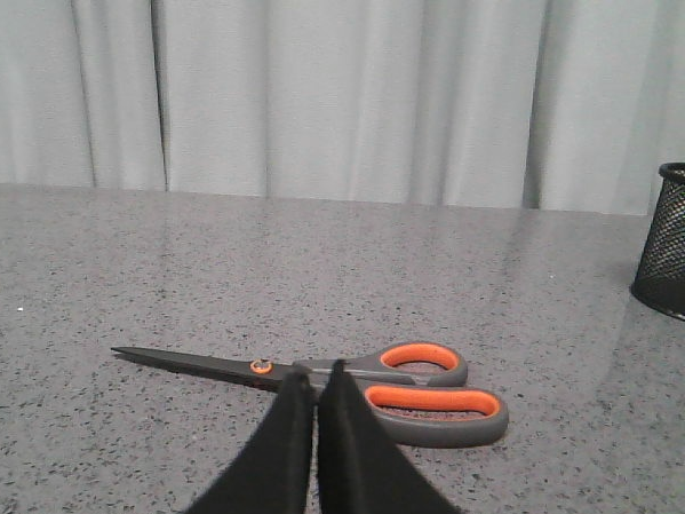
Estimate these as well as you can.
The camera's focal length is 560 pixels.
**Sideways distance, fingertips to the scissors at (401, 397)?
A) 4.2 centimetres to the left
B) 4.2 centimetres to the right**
B

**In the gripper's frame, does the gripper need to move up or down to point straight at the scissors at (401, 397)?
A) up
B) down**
B

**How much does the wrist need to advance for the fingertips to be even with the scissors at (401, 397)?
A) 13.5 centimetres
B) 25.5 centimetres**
A

